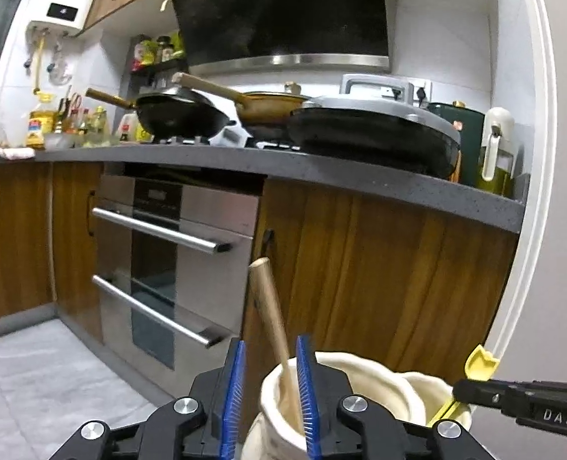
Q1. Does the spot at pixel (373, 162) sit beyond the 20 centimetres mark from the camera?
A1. yes

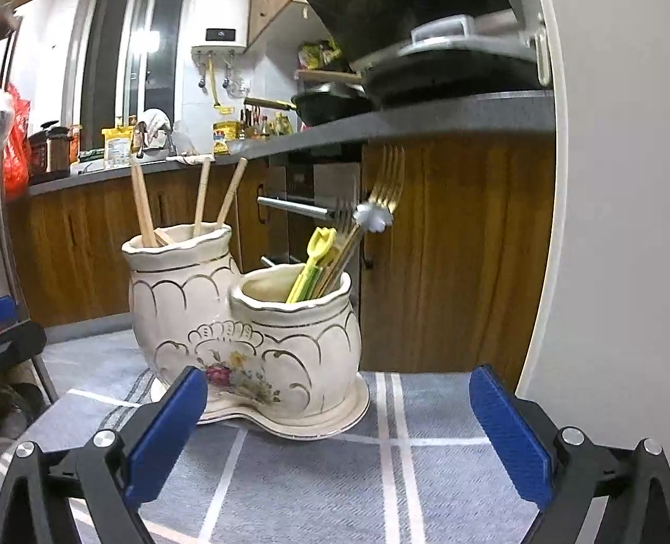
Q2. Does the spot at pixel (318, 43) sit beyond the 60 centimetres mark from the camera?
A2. yes

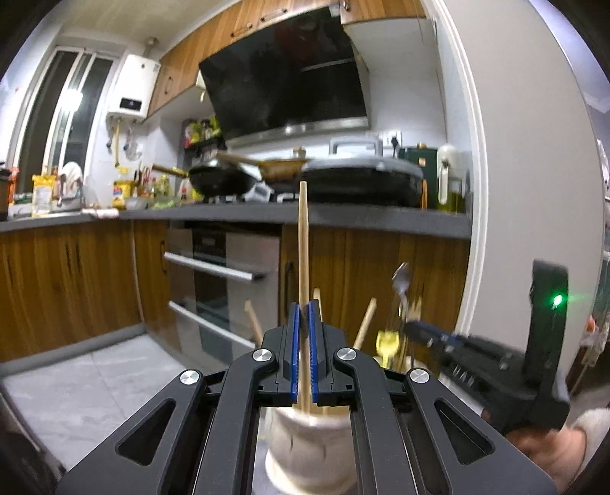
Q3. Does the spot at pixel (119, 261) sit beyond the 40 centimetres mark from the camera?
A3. yes

